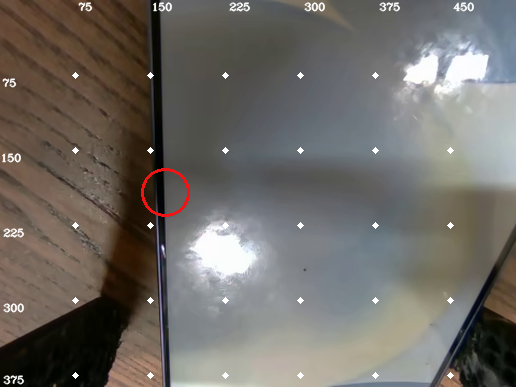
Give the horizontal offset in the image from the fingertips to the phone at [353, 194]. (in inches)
0.6 inches right
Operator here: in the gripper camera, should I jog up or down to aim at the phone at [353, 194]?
Up
